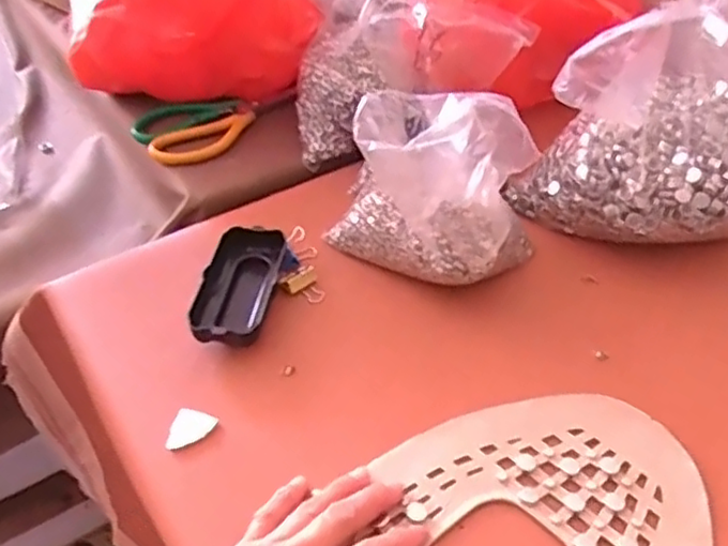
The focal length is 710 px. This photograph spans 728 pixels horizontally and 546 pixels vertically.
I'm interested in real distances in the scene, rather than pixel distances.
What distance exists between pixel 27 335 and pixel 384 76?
387mm

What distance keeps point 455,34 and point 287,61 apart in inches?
9.33

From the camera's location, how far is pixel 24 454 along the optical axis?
131.9 cm

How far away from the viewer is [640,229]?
525 mm

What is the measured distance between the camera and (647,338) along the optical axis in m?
0.501

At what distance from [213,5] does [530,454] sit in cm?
49.1

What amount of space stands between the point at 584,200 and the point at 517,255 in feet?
0.211

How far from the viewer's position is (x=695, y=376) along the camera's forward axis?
1.559 ft

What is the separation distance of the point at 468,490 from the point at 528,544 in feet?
0.145

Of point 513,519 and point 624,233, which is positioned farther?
point 624,233

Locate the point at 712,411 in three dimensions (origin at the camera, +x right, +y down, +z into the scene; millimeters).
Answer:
(224, 89, 454)

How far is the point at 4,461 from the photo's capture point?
130.2 cm

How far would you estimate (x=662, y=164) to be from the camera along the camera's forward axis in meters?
0.517

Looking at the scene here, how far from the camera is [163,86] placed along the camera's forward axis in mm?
784

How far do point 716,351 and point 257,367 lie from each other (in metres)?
0.319

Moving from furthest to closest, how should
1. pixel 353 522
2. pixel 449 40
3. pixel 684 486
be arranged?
1. pixel 449 40
2. pixel 684 486
3. pixel 353 522

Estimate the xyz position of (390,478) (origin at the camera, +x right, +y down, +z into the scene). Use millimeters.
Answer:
(15, 120, 414)

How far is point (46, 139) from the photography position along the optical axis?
0.886 m

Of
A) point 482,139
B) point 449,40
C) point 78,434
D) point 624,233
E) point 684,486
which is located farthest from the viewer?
point 78,434

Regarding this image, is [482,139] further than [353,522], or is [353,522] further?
[482,139]

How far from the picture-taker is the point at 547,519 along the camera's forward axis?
0.397 metres

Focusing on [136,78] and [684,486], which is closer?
[684,486]

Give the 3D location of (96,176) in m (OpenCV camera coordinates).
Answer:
(-0.295, -0.107, 0.781)
